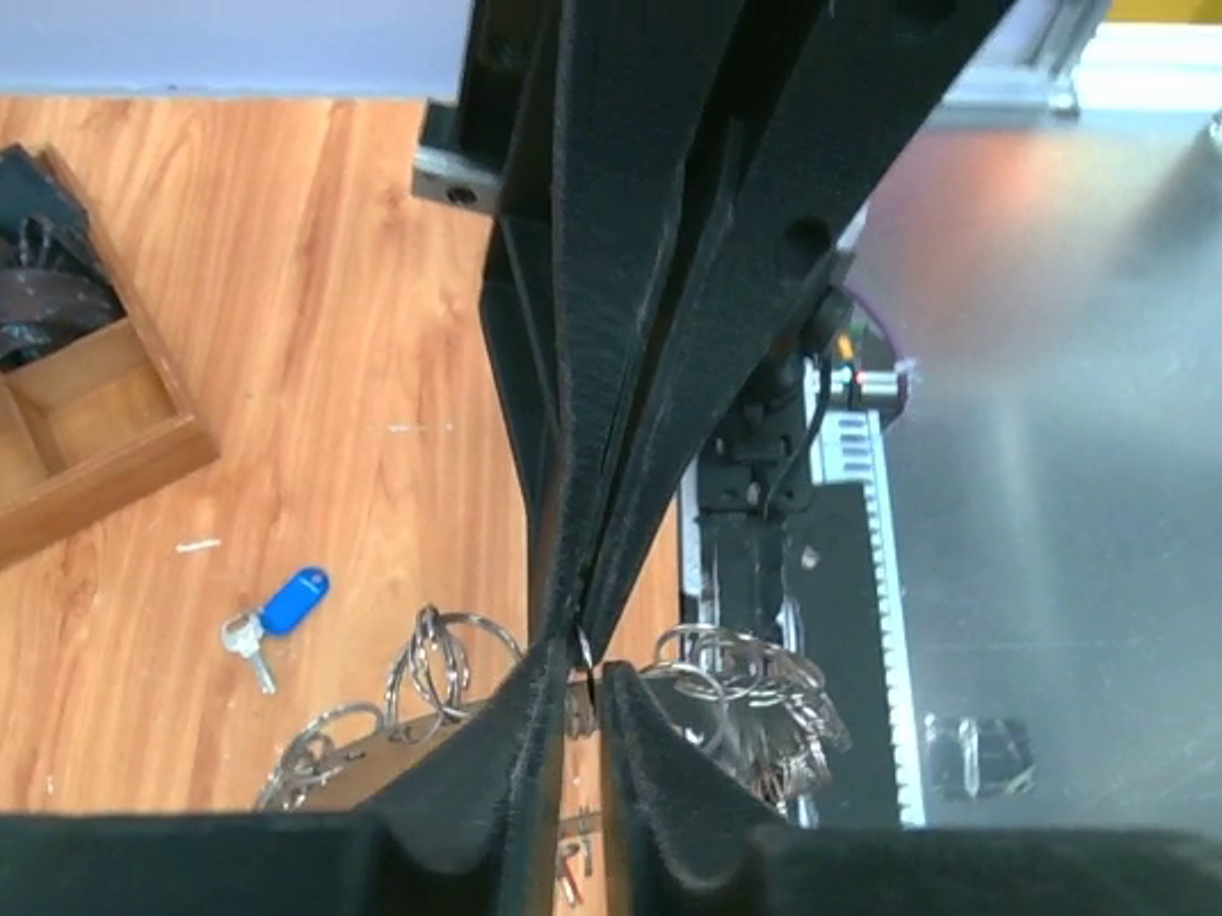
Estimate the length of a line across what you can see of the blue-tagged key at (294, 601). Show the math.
Physical span: about 4.9 cm
Edges: (265, 631), (325, 571)
Span in pixels = sqrt((325 - 265)^2 + (631 - 571)^2) = 85 px
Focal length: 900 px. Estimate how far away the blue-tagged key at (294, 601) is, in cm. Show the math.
Distance = focal length * physical span / span in pixels = 900 * 4.9 / 85 = 51.9 cm
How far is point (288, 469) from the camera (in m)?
0.57
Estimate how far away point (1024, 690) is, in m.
0.51
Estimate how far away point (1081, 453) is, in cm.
56.9
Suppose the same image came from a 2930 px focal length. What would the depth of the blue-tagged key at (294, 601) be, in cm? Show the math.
Distance = focal length * physical span / span in pixels = 2930 * 4.9 / 85 = 168.9 cm
